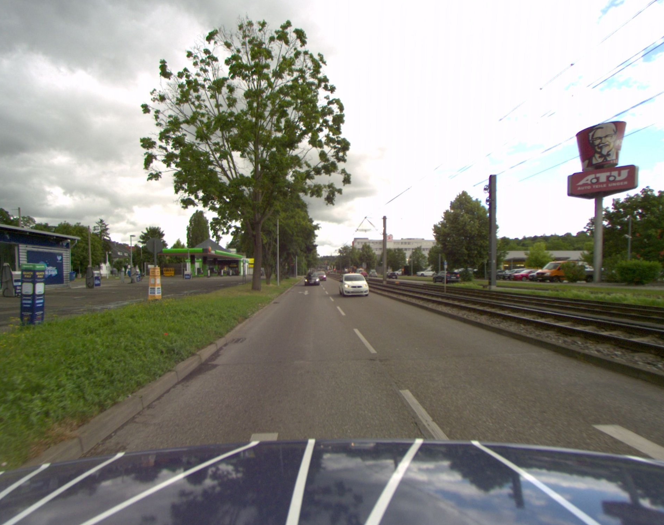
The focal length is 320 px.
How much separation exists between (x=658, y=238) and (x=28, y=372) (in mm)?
44509

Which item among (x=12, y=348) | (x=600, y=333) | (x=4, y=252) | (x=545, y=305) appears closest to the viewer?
(x=12, y=348)

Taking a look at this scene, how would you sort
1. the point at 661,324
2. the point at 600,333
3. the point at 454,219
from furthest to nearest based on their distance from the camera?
the point at 454,219 > the point at 661,324 > the point at 600,333

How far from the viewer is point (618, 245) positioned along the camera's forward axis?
107ft

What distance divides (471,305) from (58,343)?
14.1 meters

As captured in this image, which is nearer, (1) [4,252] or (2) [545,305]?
(2) [545,305]

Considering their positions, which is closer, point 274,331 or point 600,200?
point 274,331

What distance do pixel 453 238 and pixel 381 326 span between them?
34.4 metres

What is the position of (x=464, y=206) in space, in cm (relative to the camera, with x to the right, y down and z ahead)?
(1668, -693, 4224)

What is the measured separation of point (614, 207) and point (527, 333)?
36.0 m

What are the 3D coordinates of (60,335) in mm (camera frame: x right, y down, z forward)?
(-5669, 1512, 6188)

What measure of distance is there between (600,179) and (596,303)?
2370 centimetres

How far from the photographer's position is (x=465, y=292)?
73.5 feet

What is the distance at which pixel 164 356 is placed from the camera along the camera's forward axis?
519 centimetres

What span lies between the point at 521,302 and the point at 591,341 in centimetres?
1077

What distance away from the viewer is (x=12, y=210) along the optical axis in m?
28.4

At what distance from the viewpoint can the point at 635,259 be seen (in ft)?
87.6

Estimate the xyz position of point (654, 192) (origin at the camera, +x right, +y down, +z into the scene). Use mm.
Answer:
(28355, -6001, 30481)

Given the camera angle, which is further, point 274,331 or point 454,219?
point 454,219

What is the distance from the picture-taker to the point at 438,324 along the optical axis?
33.6 ft

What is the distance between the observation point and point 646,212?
3051 cm

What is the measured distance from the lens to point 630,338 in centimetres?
743

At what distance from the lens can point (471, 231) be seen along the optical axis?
39.4 m
